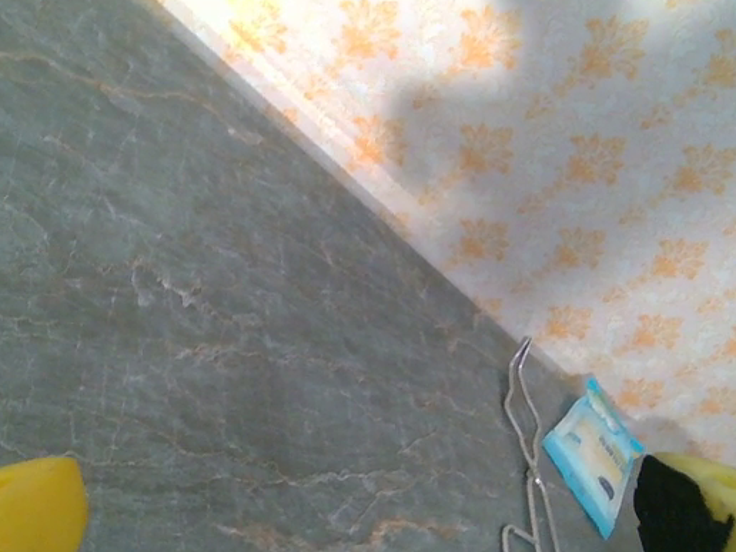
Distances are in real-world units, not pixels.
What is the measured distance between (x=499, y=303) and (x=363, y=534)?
351mm

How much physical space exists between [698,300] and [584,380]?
145mm

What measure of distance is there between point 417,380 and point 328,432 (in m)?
0.110

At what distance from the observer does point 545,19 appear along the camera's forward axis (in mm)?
433

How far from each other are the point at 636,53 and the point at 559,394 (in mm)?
330

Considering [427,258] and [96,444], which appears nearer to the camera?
[96,444]

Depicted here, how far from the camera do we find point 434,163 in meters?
0.515

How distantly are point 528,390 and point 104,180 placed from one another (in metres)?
0.411

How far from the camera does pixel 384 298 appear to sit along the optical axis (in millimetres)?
437

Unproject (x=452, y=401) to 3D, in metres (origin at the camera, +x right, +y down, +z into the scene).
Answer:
(0.064, 0.095, 0.429)

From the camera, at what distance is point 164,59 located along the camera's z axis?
0.400 metres

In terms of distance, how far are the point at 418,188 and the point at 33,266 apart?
358 millimetres

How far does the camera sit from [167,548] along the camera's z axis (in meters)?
0.219

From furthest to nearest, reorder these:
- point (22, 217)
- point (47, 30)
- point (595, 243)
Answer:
1. point (595, 243)
2. point (47, 30)
3. point (22, 217)

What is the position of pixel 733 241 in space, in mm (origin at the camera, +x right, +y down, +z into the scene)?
(342, -32, 531)

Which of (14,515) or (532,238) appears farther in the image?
(532,238)

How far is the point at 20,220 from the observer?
9.79 inches

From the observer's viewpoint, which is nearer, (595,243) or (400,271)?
(400,271)

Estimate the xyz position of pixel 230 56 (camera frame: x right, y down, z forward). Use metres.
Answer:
(-0.115, -0.183, 0.462)

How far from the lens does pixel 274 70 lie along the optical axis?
1.564ft

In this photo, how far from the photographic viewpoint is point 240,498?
0.835 feet

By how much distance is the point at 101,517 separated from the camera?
0.208 meters

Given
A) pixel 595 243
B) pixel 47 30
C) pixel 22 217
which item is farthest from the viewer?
pixel 595 243
